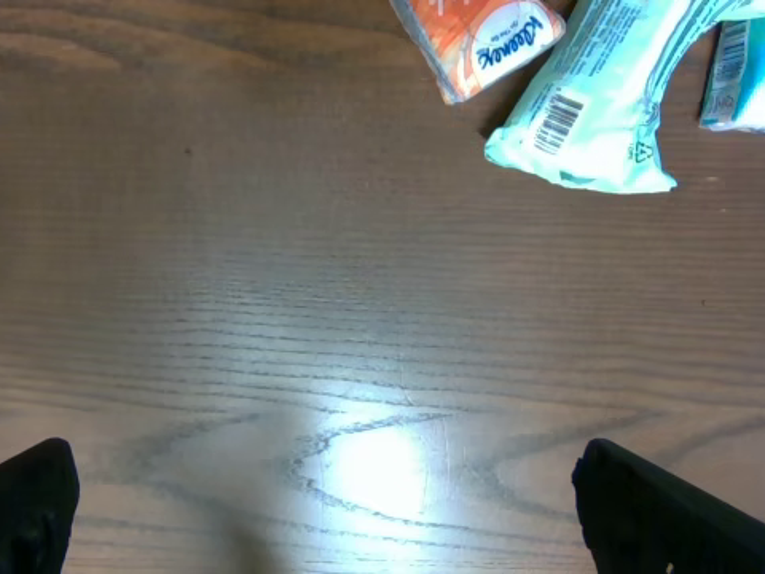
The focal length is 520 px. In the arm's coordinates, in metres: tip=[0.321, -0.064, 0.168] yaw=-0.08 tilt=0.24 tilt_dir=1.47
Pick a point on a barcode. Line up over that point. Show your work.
Barcode: at (563, 109)
Going straight down, the gripper lands at: (317, 279)
Error right in the image ~ 0.103 m
Error up in the image ~ 0.082 m
Image right, in the arm's axes = (cos(yaw), sin(yaw)) = (cos(-0.08), sin(-0.08)) = (0.997, -0.080)
Image up, in the arm's axes = (-sin(yaw), cos(yaw)) = (0.080, 0.997)
Move = error right * image right + error up * image up = 0.103 * (0.997, -0.080) + 0.082 * (0.080, 0.997) = (0.109, 0.074) m
Goal = tip + move = (0.321, -0.064) + (0.109, 0.074) = (0.430, 0.010) m
Length of the move = sqrt(0.109**2 + 0.074**2) = 0.132 m
Lined up to begin with (within 0.02 m)? 0.132 >= 0.02, so no
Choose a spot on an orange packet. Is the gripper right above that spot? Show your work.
Orange packet: at (478, 37)
Going straight down, the gripper lands at: (317, 279)
Error right in the image ~ 0.065 m
Error up in the image ~ 0.109 m
Image right, in the arm's axes = (cos(yaw), sin(yaw)) = (cos(-0.08), sin(-0.08)) = (0.997, -0.080)
Image up, in the arm's axes = (-sin(yaw), cos(yaw)) = (0.080, 0.997)
Move = error right * image right + error up * image up = 0.065 * (0.997, -0.080) + 0.109 * (0.080, 0.997) = (0.074, 0.103) m
Goal = tip + move = (0.321, -0.064) + (0.074, 0.103) = (0.395, 0.039) m
Length of the move = sqrt(0.074**2 + 0.103**2) = 0.127 m
Lined up (within 0.02 m)? 0.127 >= 0.02, so no
